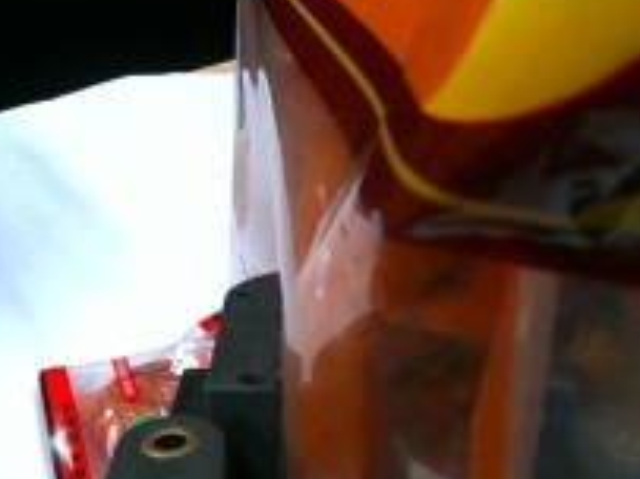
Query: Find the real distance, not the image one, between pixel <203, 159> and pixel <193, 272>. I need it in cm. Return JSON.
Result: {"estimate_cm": 13.8}
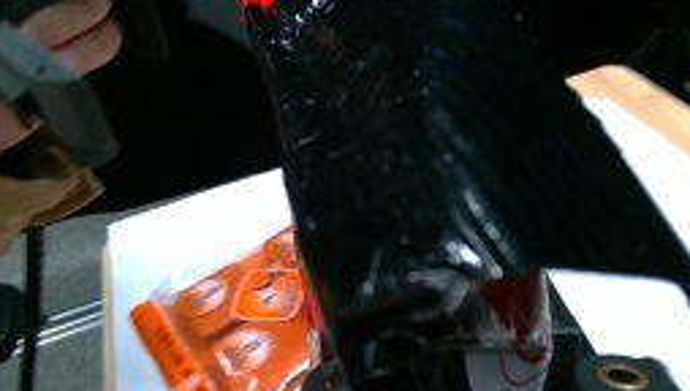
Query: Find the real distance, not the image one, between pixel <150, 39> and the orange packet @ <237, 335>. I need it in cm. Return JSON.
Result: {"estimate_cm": 21.3}
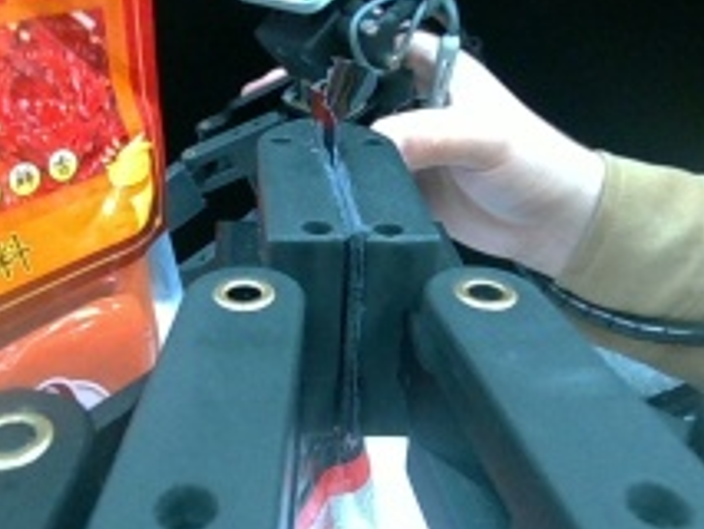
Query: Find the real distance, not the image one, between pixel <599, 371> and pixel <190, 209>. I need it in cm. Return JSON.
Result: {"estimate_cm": 27.6}
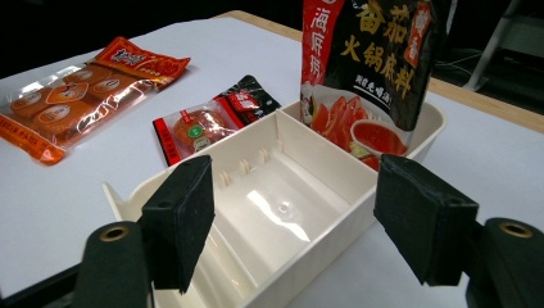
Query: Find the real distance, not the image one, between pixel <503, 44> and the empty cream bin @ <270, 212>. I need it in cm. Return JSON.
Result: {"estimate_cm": 170.3}
